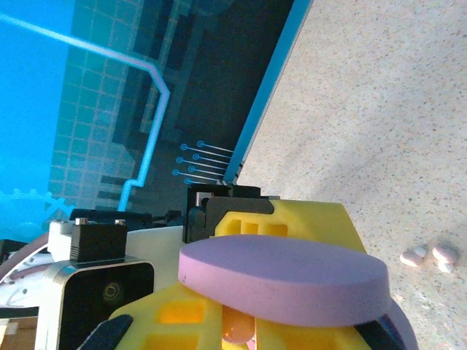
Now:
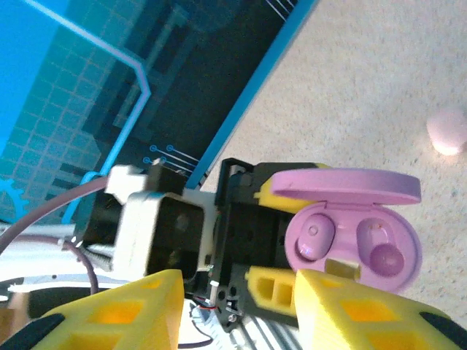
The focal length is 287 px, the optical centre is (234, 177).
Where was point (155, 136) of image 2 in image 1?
[183, 135]
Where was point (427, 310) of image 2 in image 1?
on the gripper
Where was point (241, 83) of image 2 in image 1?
[263, 61]
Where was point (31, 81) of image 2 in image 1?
[57, 105]
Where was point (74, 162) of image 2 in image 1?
[112, 173]
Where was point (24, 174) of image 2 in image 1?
[72, 191]
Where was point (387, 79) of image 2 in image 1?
[431, 19]
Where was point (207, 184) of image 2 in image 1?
[243, 174]
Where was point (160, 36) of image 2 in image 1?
[166, 32]
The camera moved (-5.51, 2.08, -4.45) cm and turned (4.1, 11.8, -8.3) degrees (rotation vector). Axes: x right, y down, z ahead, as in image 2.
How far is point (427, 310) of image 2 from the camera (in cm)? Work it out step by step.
In image 1: it moves with the camera, so can't triangulate
Depth ≈ 6.3 cm
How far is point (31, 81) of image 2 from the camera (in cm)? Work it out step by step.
In image 1: (57, 105)
Lens distortion: small
With the camera's turn undone = (57, 105) rotated by (-4.1, -11.8, 8.3) degrees = (-19, 84)
Parallax in x = -19 − 31 = -50 px
Pixels from centre = -19 − 234 = -253 px
Depth = (focal length × move right − pixels from centre × move ahead) ÷ parallax = (287 × (-5.51) − (-253) × (-4.45)) ÷ (-50) = (-1581.37 − 1125.85) ÷ (-50) = -2707.22 ÷ (-50) = 54.1 cm
